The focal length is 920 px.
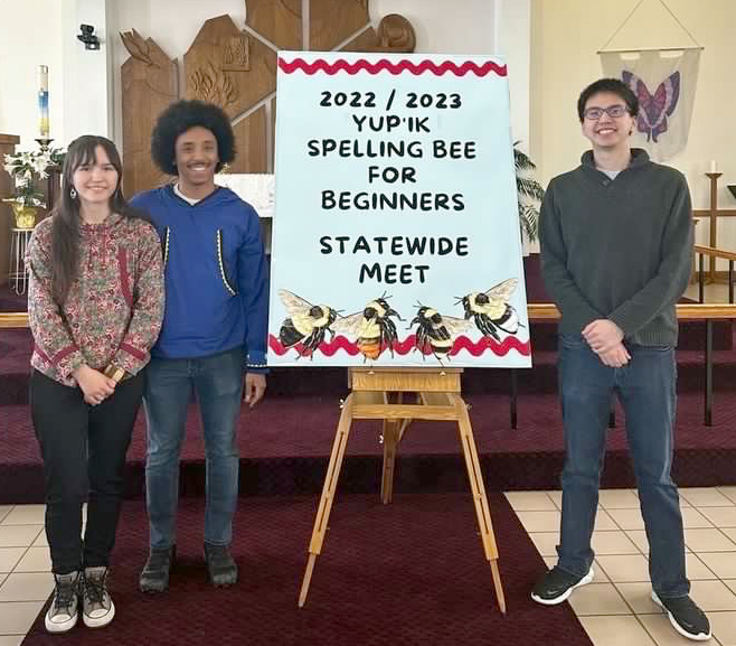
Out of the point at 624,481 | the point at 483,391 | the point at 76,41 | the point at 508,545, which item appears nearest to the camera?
the point at 508,545

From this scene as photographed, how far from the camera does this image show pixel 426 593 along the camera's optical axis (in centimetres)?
274

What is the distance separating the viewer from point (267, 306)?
107 inches

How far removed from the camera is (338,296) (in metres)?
2.55

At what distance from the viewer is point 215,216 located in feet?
8.54

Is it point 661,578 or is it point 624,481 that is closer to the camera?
point 661,578

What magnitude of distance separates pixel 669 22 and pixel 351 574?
678cm

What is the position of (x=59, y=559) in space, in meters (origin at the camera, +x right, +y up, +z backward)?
(-0.84, -0.65, -2.52)

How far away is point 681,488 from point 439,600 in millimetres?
1470

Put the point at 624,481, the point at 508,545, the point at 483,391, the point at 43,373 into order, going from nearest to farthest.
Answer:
the point at 43,373
the point at 508,545
the point at 624,481
the point at 483,391

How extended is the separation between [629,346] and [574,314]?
171mm

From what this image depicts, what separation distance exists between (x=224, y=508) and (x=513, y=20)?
583cm

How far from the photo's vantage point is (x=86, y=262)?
244 centimetres

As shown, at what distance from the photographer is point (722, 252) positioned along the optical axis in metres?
5.24

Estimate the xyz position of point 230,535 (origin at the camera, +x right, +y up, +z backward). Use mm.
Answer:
(-423, -656, -2848)

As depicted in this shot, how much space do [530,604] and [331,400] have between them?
2021 mm

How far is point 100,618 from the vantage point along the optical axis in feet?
8.32

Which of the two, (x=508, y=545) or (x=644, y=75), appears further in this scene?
(x=644, y=75)

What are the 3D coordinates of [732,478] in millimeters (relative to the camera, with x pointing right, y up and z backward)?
(1469, -627, -3721)

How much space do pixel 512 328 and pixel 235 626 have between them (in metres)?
1.12

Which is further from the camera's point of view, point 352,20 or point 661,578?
point 352,20

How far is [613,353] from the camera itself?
7.98 feet

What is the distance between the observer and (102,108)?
24.2ft
